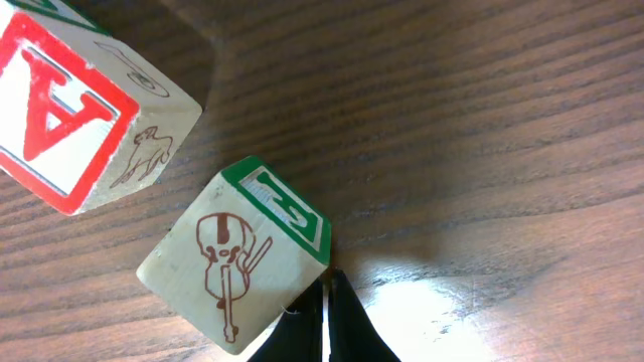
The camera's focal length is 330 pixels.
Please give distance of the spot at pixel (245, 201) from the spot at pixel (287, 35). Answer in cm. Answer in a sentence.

They're about 4.7 centimetres apart.

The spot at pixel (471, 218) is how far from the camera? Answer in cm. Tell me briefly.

Roughly 9.3 centimetres from the viewpoint.

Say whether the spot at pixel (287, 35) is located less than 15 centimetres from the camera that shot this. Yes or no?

yes

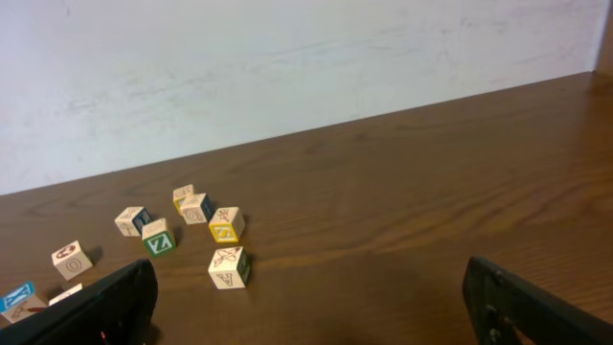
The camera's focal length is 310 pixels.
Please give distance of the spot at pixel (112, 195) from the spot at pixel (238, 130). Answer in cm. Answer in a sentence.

They're about 25.0 centimetres apart.

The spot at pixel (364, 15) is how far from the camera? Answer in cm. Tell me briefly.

Roughly 51.0 centimetres from the viewpoint.

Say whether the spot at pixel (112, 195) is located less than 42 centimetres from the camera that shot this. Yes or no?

no

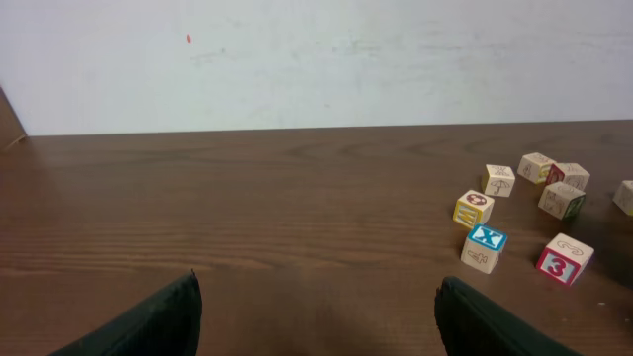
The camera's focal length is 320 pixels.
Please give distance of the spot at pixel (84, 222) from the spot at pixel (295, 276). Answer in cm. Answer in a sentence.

They're about 27.6 centimetres apart.

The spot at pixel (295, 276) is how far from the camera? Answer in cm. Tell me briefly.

Roughly 30.9 centimetres from the viewpoint.

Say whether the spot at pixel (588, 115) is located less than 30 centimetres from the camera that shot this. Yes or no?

no

